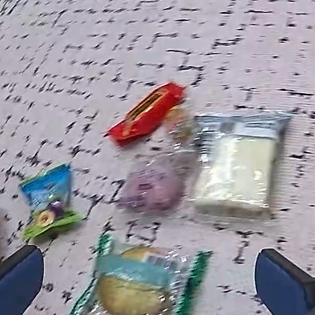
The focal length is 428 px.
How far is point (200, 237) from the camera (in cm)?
28.1
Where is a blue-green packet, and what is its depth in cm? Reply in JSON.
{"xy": [50, 200], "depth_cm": 33.0}
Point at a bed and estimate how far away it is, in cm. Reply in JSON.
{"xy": [250, 3], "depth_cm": 40.2}
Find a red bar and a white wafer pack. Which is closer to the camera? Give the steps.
Red bar: at (147, 112), depth ≈ 34.8 cm
White wafer pack: at (236, 172), depth ≈ 27.4 cm
Comparison: 27.4 < 34.8
Closer: white wafer pack
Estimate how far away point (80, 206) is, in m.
0.340
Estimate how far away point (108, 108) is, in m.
0.391
